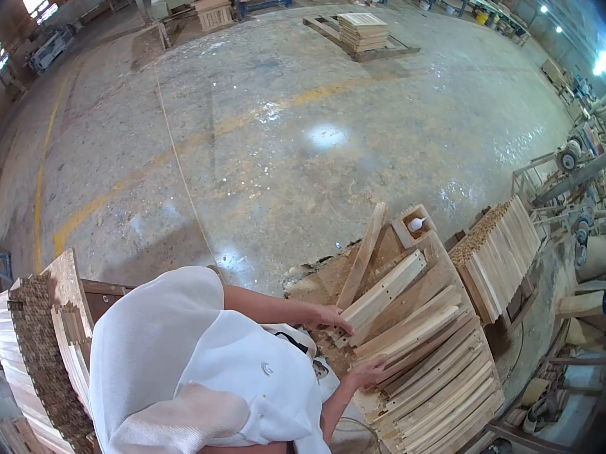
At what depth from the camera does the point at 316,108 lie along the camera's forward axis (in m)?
1.803

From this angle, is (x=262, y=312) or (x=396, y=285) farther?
(x=396, y=285)

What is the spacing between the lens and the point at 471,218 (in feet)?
5.234

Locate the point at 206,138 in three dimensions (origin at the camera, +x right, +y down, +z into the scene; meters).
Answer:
(-0.751, -0.700, 1.680)

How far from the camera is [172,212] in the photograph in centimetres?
151.2

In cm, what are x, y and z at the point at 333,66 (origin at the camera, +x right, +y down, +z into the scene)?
(31.1, -159.0, 196.8)

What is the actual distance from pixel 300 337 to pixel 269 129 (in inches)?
61.12

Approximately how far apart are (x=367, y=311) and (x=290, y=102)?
1766 mm

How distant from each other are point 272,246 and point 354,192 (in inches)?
26.02

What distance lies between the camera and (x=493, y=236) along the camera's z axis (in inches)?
42.46

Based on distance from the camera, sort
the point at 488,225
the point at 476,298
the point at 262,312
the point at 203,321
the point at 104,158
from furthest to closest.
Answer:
the point at 104,158
the point at 488,225
the point at 476,298
the point at 262,312
the point at 203,321

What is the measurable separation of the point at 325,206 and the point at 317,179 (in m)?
0.200

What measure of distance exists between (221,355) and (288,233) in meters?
1.326

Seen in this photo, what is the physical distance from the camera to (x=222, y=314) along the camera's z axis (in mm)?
208

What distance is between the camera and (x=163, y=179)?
5.149 ft

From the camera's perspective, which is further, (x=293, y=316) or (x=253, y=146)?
(x=253, y=146)

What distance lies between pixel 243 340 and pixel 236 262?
1.266 m

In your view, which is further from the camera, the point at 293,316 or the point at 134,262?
the point at 134,262

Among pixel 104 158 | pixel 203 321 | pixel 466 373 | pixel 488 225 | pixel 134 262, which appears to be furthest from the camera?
pixel 104 158

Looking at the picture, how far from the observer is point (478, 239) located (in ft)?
3.763

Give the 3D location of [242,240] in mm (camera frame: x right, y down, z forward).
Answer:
(-385, 84, 1487)

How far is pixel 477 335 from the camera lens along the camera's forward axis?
63.0 cm

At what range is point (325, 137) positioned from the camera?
5.671 feet
